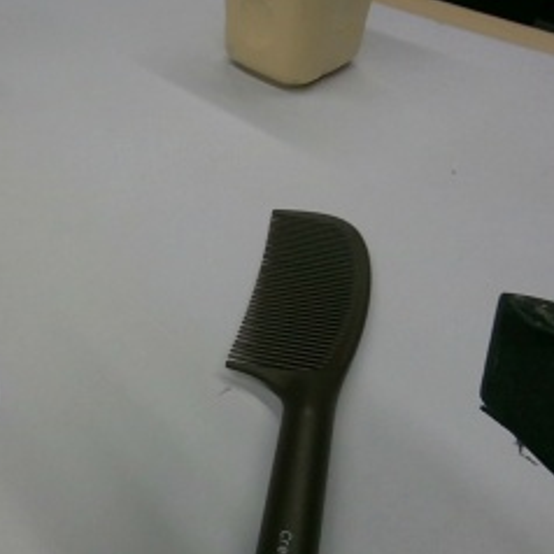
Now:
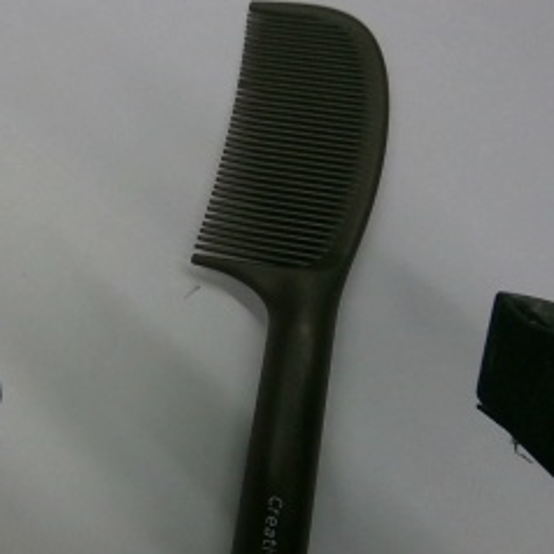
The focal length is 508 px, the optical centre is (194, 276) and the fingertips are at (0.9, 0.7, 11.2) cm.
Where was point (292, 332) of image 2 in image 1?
[299, 413]
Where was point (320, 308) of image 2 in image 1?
[321, 396]
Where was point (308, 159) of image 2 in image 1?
[312, 302]
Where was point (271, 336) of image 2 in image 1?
[284, 420]
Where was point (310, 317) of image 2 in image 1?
[313, 403]
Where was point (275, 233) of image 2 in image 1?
[287, 349]
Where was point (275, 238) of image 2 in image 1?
[287, 352]
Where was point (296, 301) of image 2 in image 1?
[302, 392]
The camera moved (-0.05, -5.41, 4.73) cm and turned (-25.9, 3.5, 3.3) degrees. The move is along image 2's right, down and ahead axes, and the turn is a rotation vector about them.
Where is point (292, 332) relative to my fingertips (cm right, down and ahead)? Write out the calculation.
In image 1: (299, 413)
Lens distortion: small
Without the rotation = (299, 413) rotated by (25.9, -3.5, -3.3) degrees = (266, 174)
Shift in y = 174 - 332 = -158 px
Pixels from centre = 174 - 276 = -102 px
Depth = (focal length * move down - pixels from centre * move ahead) / shift = (508 * (-5.41) - (-102) * 4.73) / (-158) = (-2748.28 - (-482.46)) / (-158) = -2265.82 / (-158) = 14.3 cm
Right of the camera = (x - centre x) * depth / focal length = (292 - 194) * 14.3 / 508 = 2.8 cm
Down from the camera = (y - centre y) * depth / focal length = (332 - 276) * 14.3 / 508 = 1.6 cm
Offset = (right, down, depth) - fingertips = (2.8, 1.6, 14.3) - (0.9, 0.7, 11.2) = (1.9, 0.9, 3.1) cm
Between the fingers? no
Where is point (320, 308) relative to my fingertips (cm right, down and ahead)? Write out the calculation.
In image 1: (321, 396)
Lens distortion: small
Without the rotation = (321, 396) rotated by (25.9, -3.5, -3.3) degrees = (288, 156)
Shift in y = 156 - 308 = -152 px
Pixels from centre = 156 - 276 = -120 px
Depth = (focal length * move down - pixels from centre * move ahead) / shift = (508 * (-5.41) - (-120) * 4.73) / (-152) = (-2748.28 - (-567.6)) / (-152) = -2180.68 / (-152) = 14.3 cm
Right of the camera = (x - centre x) * depth / focal length = (320 - 194) * 14.3 / 508 = 3.5 cm
Down from the camera = (y - centre y) * depth / focal length = (308 - 276) * 14.3 / 508 = 0.9 cm
Offset = (right, down, depth) - fingertips = (3.5, 0.9, 14.3) - (0.9, 0.7, 11.2) = (2.6, 0.2, 3.1) cm
Between the fingers? no
